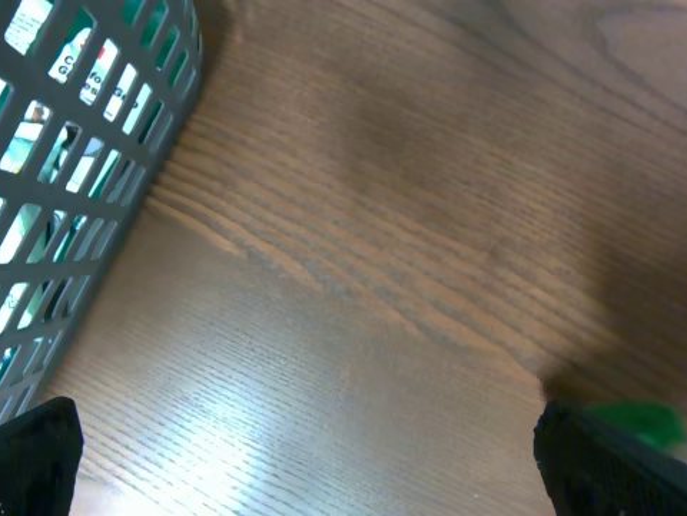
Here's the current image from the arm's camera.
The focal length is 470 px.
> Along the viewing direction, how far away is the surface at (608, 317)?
33.1 cm
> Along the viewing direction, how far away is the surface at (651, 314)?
33.2 cm
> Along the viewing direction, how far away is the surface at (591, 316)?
33.1 cm
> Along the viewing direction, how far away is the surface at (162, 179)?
32.6 cm
